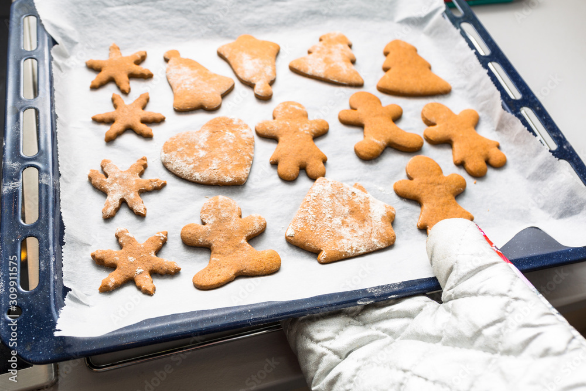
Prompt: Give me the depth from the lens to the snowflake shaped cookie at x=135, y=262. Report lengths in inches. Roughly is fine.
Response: Approx. 19 inches

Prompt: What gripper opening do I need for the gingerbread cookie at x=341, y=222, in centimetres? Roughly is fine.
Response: Approx. 8 centimetres

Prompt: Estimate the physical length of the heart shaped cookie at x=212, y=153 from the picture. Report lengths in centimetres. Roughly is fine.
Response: Approx. 8 centimetres

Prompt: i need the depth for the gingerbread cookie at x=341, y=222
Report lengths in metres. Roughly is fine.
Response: Approx. 0.52 metres

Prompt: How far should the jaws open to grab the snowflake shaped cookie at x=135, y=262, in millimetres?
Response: Approx. 55 millimetres

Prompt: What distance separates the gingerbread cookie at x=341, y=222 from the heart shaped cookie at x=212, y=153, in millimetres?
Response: Approx. 121 millimetres

